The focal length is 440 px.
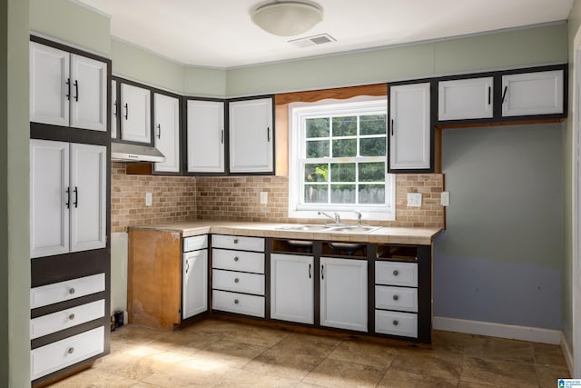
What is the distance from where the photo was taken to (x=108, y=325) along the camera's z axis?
321cm

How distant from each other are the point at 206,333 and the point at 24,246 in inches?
98.8

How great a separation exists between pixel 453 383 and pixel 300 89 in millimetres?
2757

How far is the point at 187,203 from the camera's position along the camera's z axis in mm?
4957

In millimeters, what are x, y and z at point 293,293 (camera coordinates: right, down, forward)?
(28, 866, 3848)

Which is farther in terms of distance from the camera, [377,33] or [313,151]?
[313,151]

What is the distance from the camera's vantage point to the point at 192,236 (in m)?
3.99

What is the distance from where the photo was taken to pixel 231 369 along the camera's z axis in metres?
3.08

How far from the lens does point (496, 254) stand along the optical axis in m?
3.76

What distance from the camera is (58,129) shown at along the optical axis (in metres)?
2.80

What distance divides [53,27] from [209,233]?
214cm

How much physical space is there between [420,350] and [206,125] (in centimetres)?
284

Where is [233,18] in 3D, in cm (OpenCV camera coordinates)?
(-42, -129, 328)

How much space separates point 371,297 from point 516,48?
88.1 inches

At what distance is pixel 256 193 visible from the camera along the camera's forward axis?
4805 mm

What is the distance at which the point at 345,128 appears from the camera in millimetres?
4484

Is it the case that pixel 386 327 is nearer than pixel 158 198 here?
Yes

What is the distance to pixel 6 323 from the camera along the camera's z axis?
148 centimetres

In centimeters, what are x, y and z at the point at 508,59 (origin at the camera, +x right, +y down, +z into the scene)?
(169, -104, 344)

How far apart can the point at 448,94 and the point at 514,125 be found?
61 cm

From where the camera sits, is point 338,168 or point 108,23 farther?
point 338,168
